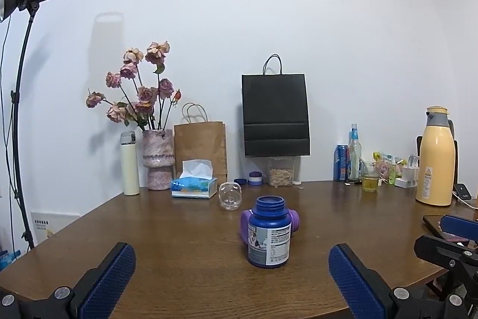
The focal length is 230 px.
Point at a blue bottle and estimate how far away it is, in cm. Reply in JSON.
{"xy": [269, 229], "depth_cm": 30.3}
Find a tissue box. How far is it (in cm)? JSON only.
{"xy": [188, 187], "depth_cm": 73.0}
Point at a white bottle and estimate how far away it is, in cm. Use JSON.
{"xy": [130, 176], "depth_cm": 78.0}
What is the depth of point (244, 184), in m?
0.959
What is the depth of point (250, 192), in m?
0.818
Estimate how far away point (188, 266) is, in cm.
32.5
